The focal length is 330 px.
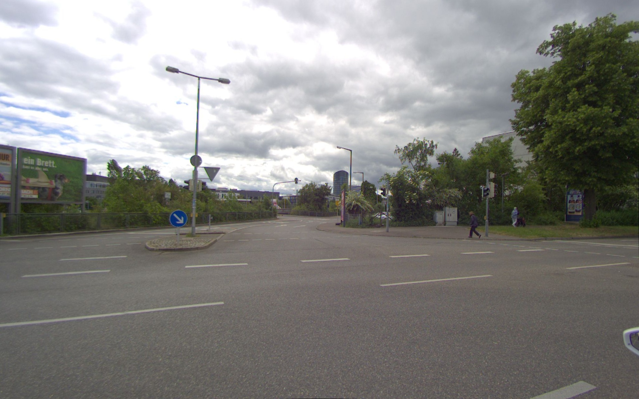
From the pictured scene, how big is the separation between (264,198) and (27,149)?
1407 inches

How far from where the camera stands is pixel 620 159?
22.7 m

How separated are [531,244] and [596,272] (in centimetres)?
721

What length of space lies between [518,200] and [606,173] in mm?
9026

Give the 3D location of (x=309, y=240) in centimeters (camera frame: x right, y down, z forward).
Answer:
(-57, 169, 1495)

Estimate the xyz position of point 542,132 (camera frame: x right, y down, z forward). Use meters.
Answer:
(15.50, -4.67, 23.00)

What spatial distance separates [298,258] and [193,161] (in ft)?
34.8

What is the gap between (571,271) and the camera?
7864 millimetres

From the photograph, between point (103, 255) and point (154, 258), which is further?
point (103, 255)

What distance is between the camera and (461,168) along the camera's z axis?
27343 millimetres

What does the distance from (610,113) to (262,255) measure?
23338mm

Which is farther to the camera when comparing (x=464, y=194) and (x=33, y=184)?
(x=464, y=194)

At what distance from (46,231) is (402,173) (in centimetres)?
2260

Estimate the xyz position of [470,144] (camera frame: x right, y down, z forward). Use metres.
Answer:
(15.65, -5.77, 34.52)

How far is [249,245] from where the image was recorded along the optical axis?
40.5ft

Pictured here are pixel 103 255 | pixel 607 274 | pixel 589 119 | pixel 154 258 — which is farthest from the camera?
pixel 589 119

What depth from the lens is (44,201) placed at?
762 inches

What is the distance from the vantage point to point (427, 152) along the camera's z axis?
85.9 ft

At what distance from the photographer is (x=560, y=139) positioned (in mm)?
24336

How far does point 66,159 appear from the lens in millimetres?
19978

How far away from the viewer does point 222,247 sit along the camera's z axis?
1168 centimetres

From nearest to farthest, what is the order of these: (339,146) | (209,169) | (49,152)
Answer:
(209,169) → (49,152) → (339,146)

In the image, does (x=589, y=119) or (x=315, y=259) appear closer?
(x=315, y=259)
